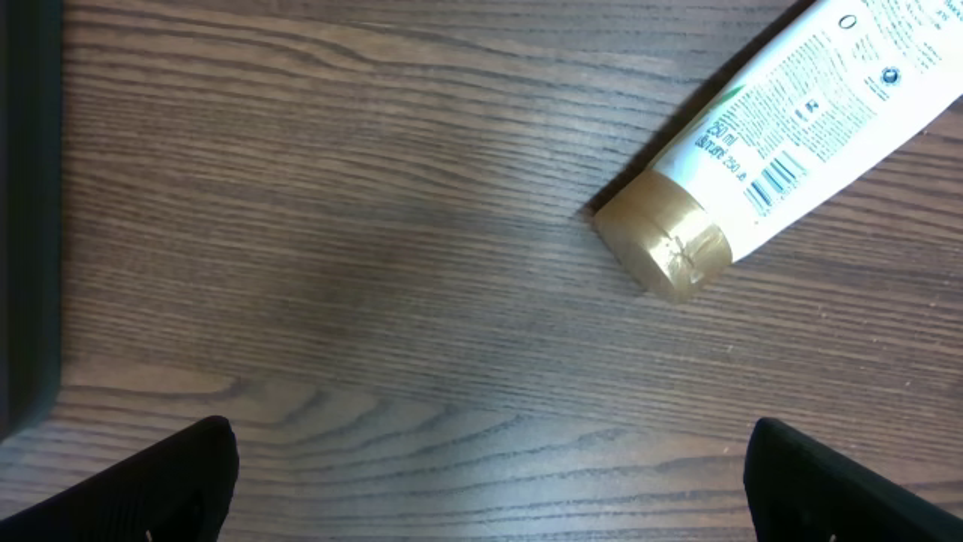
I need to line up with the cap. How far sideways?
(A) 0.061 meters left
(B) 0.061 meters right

B

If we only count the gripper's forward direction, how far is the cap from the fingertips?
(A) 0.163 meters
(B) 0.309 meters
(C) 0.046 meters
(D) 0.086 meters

D

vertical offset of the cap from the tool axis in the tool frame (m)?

0.011 meters up

